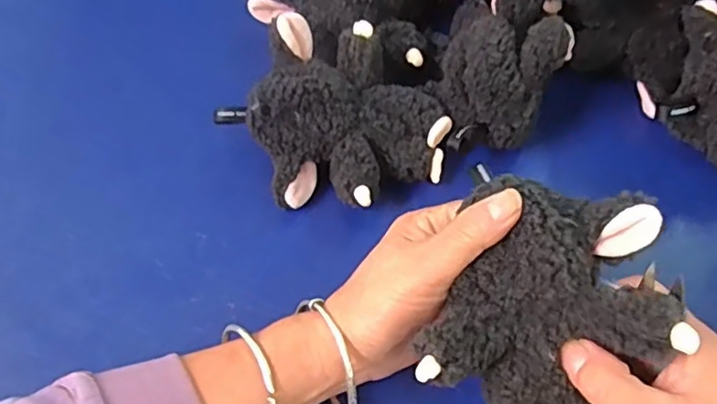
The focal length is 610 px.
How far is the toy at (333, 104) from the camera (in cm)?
41.7
